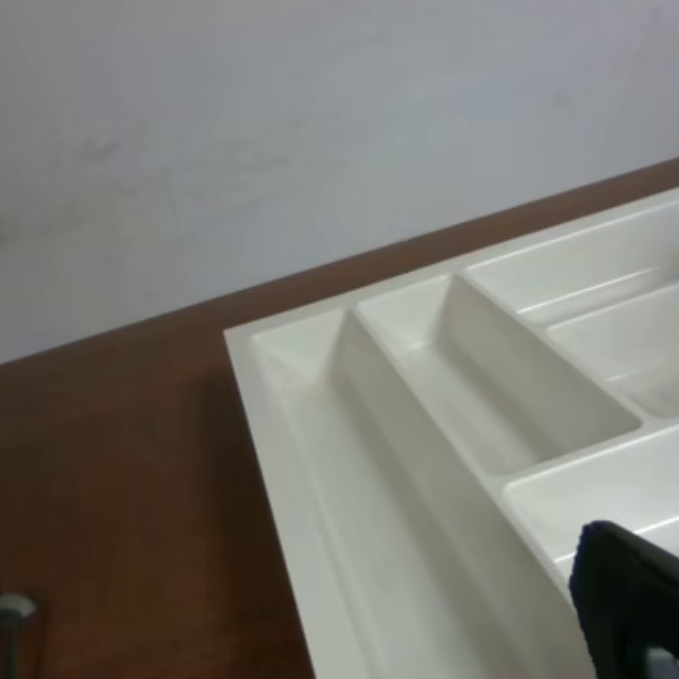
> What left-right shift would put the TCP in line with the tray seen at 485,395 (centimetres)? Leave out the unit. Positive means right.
+12.6
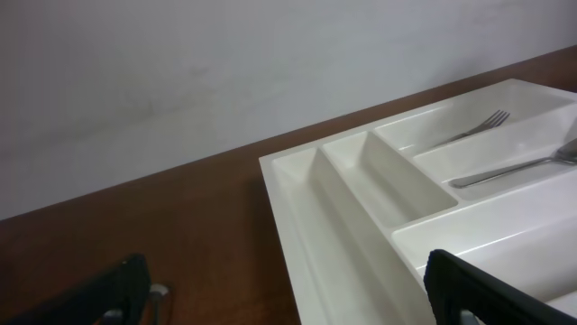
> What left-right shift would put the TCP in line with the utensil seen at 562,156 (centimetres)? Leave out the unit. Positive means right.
+34.0
